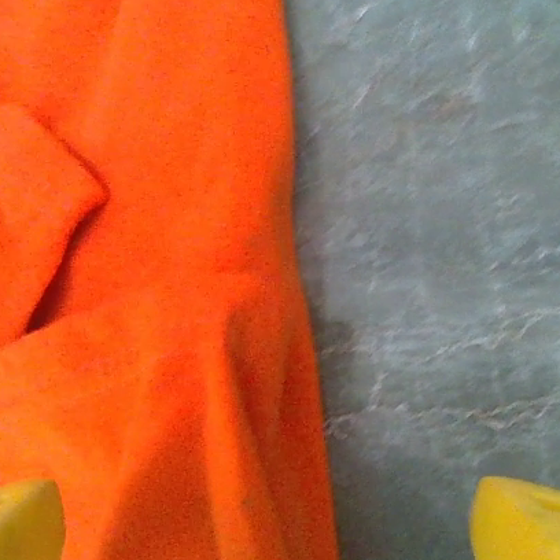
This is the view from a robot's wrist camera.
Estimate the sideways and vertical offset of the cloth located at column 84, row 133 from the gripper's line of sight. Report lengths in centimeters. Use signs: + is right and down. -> [-6.1, -4.5]
